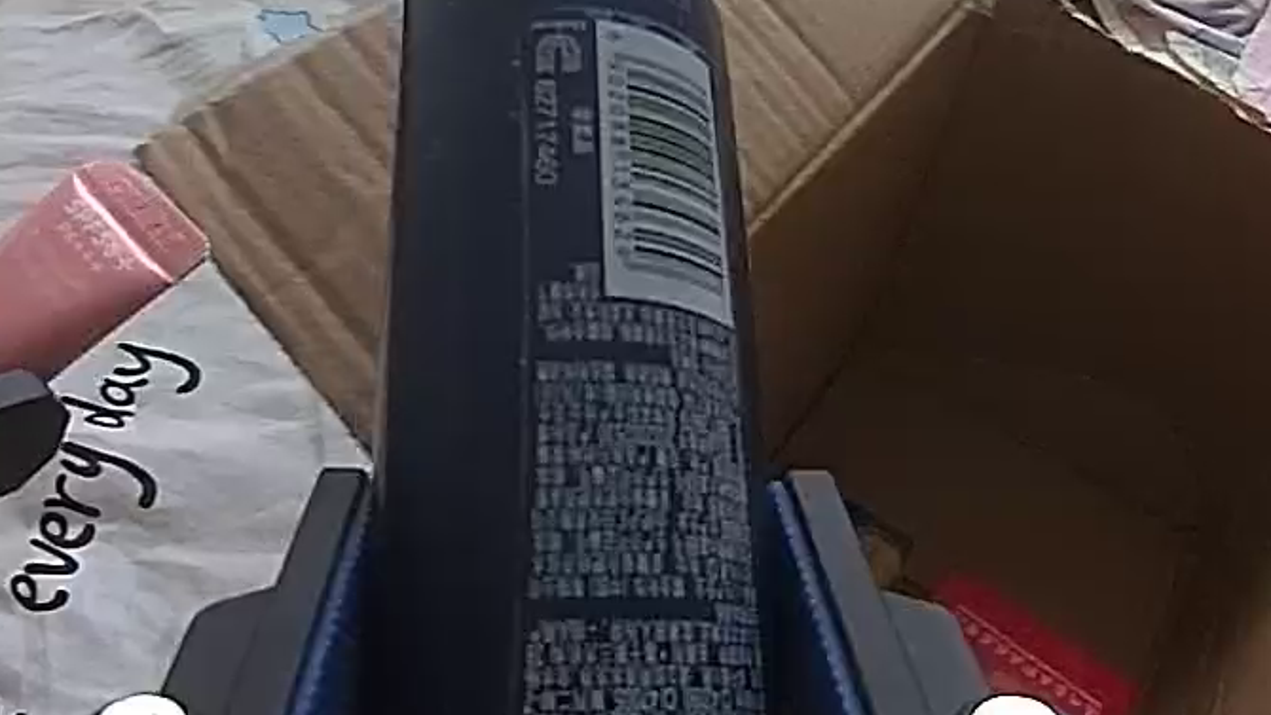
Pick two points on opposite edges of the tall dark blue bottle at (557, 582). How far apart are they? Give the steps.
Real size ~ 3.6 cm
Opposite edges: (365, 582), (765, 582)
Size in the image = 765 - 365 = 400 px
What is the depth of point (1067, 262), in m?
0.356
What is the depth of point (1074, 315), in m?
0.366
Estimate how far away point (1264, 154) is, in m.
0.297
